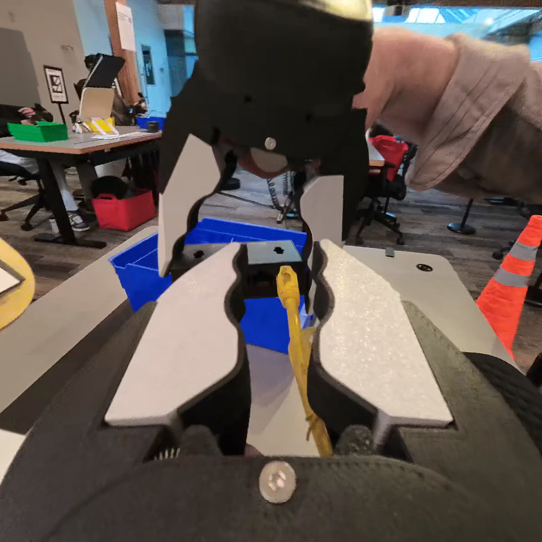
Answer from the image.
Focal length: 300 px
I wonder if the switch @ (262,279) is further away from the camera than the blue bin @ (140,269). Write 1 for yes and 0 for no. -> 0
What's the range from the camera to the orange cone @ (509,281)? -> 122.1 cm
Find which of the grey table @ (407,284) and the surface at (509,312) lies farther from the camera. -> the surface at (509,312)
